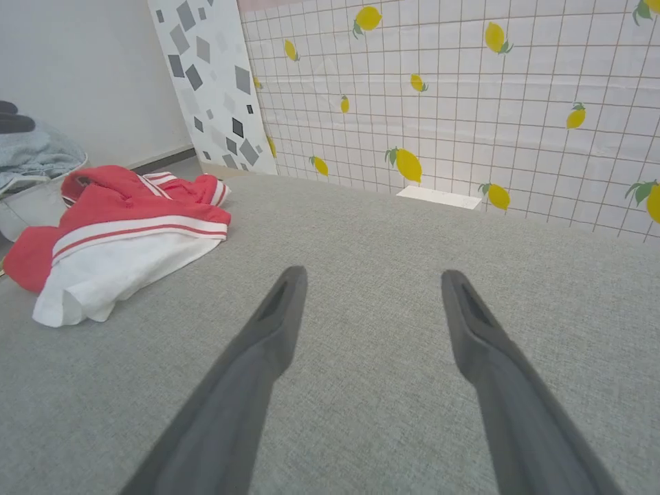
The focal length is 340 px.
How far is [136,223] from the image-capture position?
32.4 centimetres

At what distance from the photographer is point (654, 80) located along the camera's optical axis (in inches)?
20.69

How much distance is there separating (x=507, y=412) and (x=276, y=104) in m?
1.221

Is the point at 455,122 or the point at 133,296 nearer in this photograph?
the point at 133,296

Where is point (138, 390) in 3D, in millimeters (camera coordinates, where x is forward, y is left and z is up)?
(219, 118, -89)

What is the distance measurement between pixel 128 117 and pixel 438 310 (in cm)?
205.2

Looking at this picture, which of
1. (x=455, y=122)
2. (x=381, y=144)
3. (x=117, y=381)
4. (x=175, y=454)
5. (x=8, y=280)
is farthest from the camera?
(x=381, y=144)

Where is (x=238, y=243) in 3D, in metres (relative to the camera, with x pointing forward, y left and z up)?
(0.352, 0.091, 0.004)

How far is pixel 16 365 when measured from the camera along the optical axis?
0.263 m

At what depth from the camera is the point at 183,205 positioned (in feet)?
1.140

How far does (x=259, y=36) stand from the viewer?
1048mm

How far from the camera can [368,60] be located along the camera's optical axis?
2.824 ft

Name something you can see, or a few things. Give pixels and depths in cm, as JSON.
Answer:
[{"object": "garment", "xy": [120, 240], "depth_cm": 31.6}]

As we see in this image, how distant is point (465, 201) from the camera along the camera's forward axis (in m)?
0.844

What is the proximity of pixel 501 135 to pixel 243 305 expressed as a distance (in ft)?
2.373

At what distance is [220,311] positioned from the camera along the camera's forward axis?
0.264 metres

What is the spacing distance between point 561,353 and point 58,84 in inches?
82.16

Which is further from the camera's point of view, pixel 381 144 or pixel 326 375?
pixel 381 144
